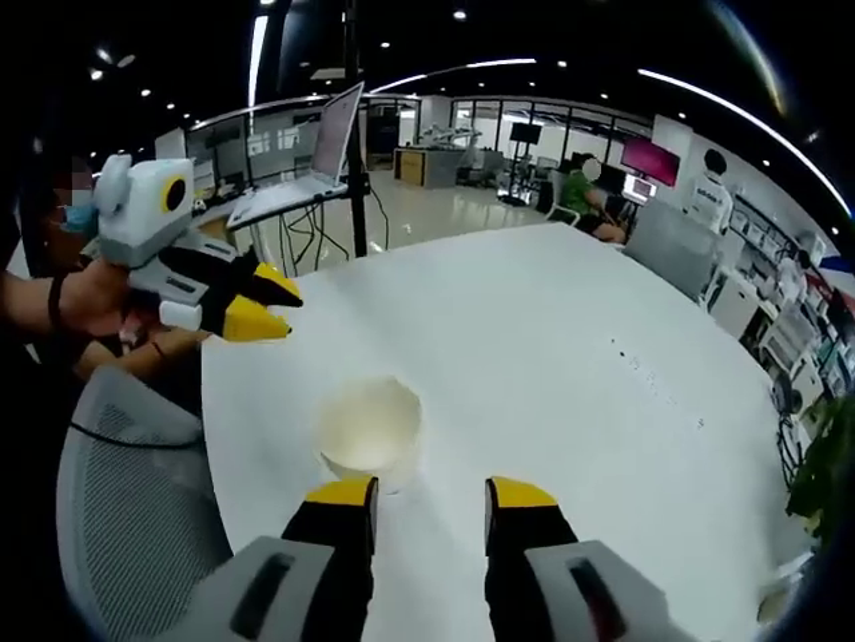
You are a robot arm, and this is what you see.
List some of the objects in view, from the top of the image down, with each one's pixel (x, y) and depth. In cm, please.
- silver laptop: [335, 123]; 48.2 cm
- black monitor: [524, 133]; 282.6 cm
- gray office chair: [557, 179]; 186.4 cm
- black monitor: [612, 179]; 280.9 cm

